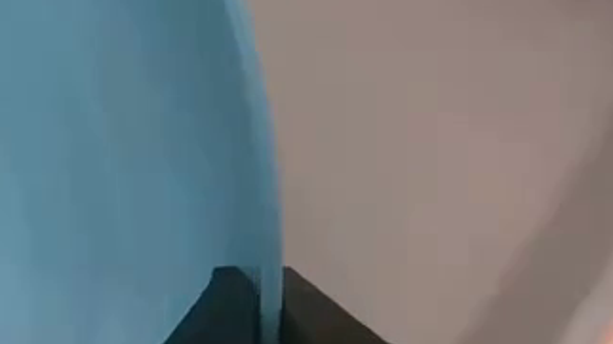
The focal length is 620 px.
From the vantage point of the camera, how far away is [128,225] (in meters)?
0.138

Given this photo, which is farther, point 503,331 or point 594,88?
point 594,88

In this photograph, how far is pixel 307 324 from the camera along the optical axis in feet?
0.270

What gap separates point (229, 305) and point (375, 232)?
0.343ft

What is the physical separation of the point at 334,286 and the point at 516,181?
6.5cm

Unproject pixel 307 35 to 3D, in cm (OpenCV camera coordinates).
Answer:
(-0.1, -4.0, 18.7)

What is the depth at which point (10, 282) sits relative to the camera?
0.144 m

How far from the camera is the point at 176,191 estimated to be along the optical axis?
132mm

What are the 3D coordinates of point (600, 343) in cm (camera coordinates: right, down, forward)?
(8.7, 5.2, 20.3)

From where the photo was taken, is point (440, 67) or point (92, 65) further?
point (440, 67)

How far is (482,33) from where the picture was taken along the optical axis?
20.1 cm

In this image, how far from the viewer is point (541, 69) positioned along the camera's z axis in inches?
8.09

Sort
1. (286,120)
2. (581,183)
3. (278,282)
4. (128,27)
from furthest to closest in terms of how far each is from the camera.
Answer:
(581,183) → (286,120) → (128,27) → (278,282)

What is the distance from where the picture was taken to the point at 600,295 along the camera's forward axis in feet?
0.605

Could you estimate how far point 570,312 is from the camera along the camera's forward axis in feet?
0.596

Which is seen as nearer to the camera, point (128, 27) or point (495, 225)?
point (128, 27)

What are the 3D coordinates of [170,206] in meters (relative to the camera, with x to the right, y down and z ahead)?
(-0.030, 0.007, 0.133)

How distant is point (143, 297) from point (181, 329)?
61 mm

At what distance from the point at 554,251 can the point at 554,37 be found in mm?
66

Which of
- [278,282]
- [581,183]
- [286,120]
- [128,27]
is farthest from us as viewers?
[581,183]

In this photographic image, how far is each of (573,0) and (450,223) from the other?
8.1 cm

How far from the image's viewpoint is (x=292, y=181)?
0.182m

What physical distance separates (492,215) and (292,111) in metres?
0.068
